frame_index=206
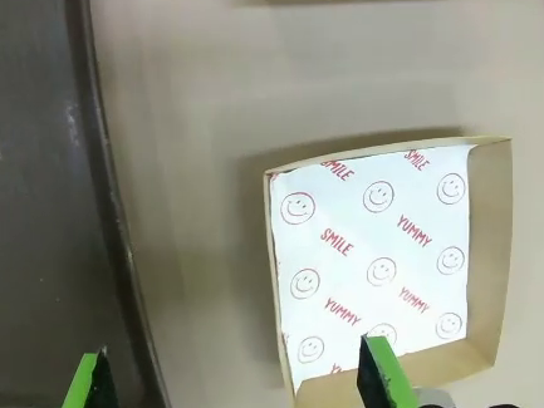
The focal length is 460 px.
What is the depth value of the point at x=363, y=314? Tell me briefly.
Its depth is about 10.2 in.

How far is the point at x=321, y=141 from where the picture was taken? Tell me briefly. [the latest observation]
Close to 9.2 in.

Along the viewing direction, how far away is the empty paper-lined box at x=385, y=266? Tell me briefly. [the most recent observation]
It's 9.9 in away.

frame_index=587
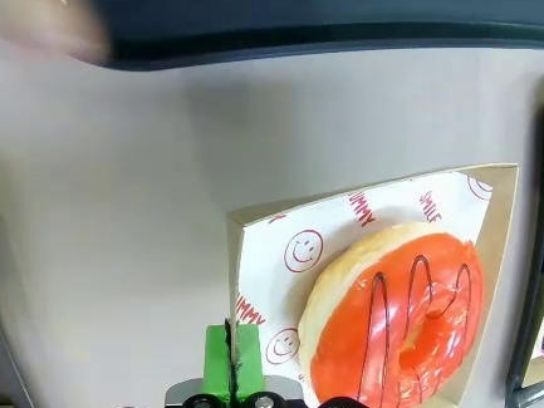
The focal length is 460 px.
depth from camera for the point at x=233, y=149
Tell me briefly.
13.0 in or so.

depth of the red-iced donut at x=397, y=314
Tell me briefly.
Roughly 6.4 in.

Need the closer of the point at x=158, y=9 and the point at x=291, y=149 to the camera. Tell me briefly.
That would be the point at x=158, y=9.

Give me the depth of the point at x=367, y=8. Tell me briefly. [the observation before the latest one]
About 8.7 in.

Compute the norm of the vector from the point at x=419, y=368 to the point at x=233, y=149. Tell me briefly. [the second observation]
Roughly 8.1 in.

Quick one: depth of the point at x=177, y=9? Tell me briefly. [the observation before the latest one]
Close to 8.1 in.

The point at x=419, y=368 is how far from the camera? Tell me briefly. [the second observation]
Its depth is about 7.2 in.

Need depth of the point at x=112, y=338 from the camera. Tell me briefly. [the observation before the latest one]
Somewhere near 9.4 in.

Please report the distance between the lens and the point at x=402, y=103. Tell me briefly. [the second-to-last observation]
Roughly 9.3 in.

